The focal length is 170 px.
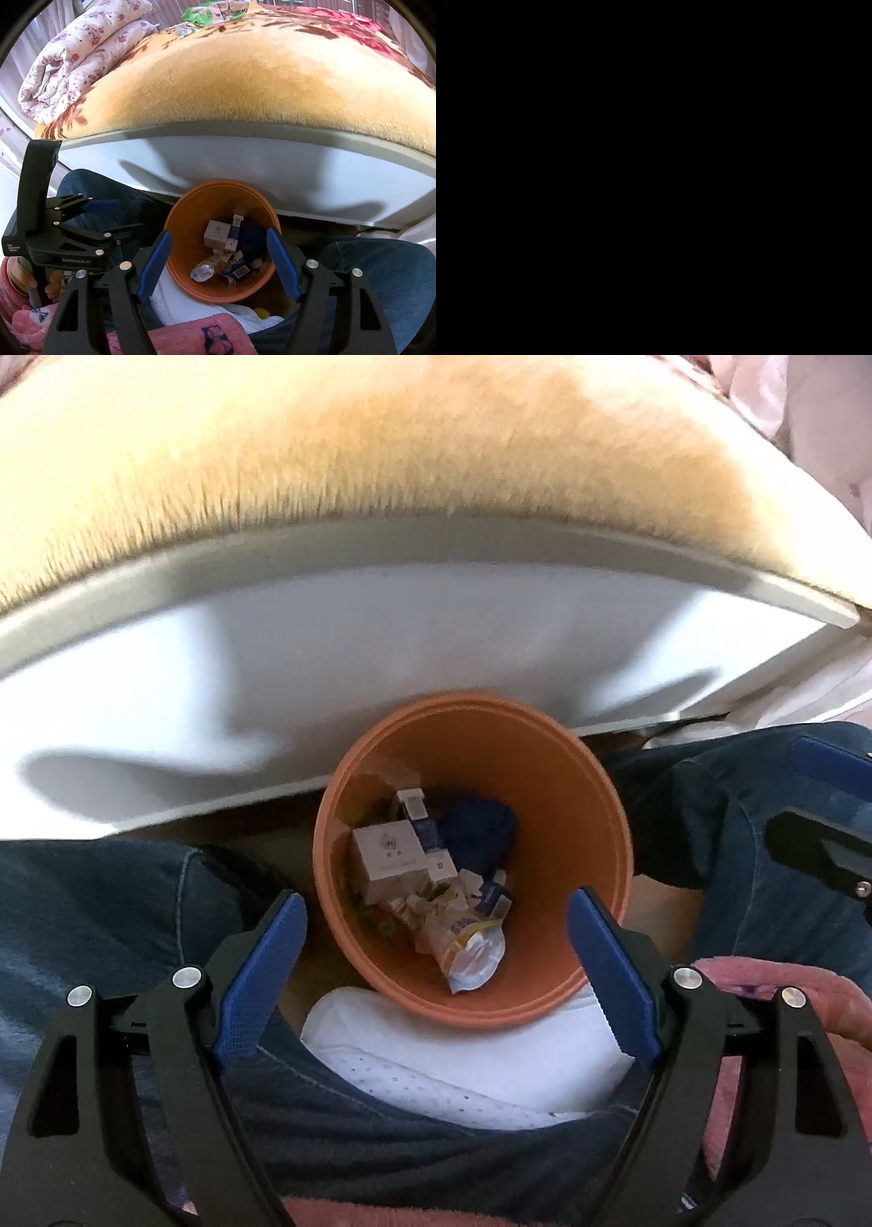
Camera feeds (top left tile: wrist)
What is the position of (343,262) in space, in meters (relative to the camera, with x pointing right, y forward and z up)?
(0.194, 0.190, -0.114)

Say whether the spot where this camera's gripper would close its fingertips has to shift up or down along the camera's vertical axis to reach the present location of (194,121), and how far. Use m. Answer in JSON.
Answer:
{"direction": "up", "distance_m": 0.107}

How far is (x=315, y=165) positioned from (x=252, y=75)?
15.8 cm

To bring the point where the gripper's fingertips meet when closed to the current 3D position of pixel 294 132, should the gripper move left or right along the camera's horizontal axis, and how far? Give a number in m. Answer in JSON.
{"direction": "right", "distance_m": 0.072}

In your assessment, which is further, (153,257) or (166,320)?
(166,320)

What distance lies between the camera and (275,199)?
0.384 metres

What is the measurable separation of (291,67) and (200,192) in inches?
11.70

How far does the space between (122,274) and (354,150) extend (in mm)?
225

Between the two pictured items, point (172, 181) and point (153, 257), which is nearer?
point (153, 257)

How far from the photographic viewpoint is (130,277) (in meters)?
0.065

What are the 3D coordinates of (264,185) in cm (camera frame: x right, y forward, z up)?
(9.1, 32.9, 0.8)

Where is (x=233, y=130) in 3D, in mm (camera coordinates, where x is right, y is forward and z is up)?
(15, 170, 62)

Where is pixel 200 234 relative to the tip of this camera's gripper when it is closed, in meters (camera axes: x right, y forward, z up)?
(-0.055, 0.337, -0.091)

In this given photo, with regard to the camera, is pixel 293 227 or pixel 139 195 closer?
pixel 139 195

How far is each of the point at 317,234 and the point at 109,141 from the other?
23.69 inches

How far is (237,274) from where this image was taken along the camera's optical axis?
0.402 metres

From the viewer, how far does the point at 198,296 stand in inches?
10.30

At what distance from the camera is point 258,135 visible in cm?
16.8

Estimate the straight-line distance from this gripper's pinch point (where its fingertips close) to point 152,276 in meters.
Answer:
0.066

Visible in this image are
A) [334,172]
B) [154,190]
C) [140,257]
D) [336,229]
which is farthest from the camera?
[154,190]

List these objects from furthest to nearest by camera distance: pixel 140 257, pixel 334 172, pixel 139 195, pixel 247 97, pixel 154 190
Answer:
pixel 154 190, pixel 139 195, pixel 334 172, pixel 247 97, pixel 140 257

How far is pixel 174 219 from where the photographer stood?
35.1cm

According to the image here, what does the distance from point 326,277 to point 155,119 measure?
20.3cm

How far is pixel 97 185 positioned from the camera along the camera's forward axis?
288 millimetres

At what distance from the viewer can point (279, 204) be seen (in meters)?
0.412

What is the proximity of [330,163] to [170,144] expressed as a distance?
24.9cm

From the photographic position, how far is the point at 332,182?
235mm
